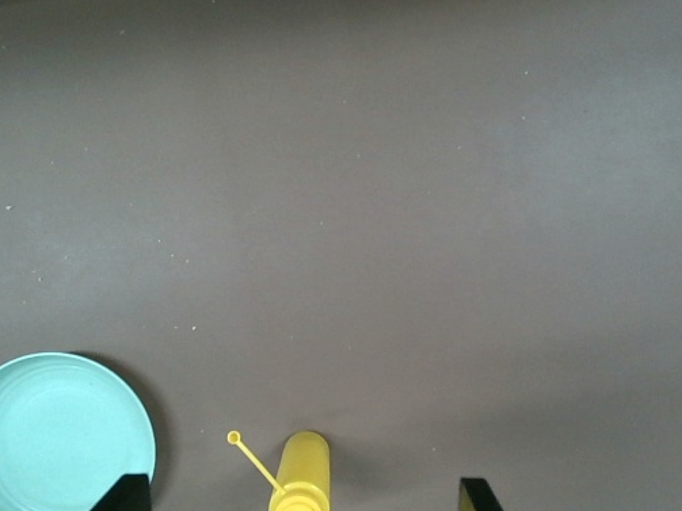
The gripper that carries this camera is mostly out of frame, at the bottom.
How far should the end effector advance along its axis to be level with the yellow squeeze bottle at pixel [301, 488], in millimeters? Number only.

236

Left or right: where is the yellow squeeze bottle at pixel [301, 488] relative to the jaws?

left

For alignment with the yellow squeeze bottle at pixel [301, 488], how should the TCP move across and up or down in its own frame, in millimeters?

left: 21, then down: 118

